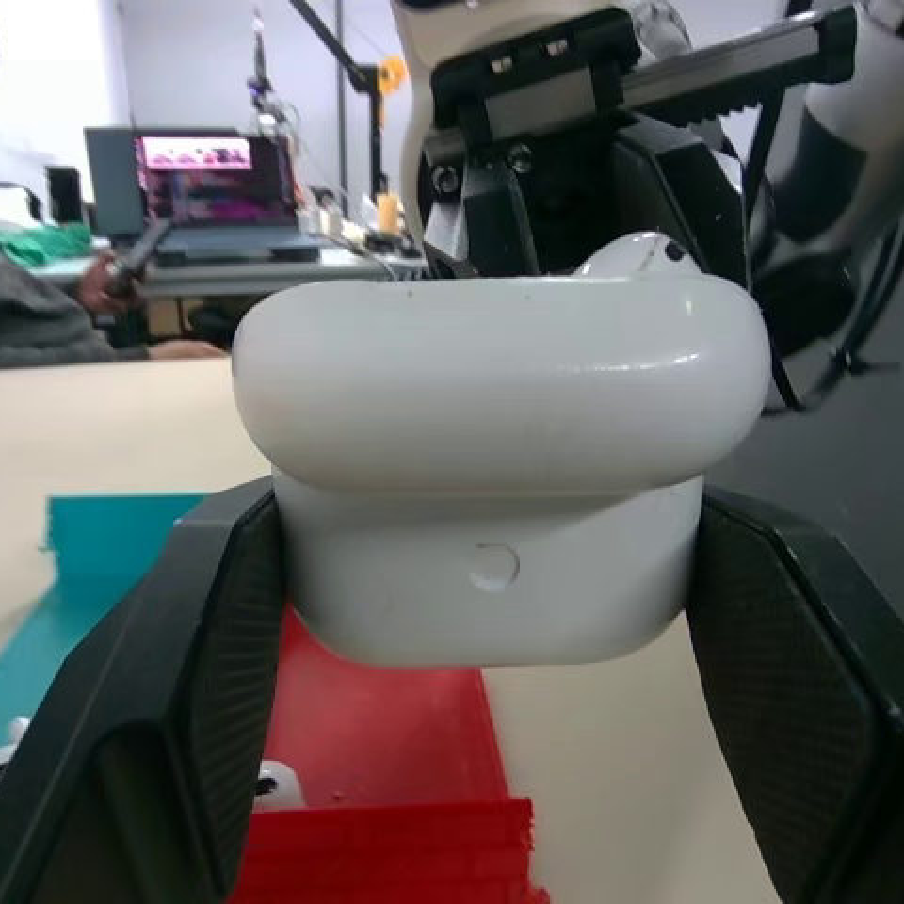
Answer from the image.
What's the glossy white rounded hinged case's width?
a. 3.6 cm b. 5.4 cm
b
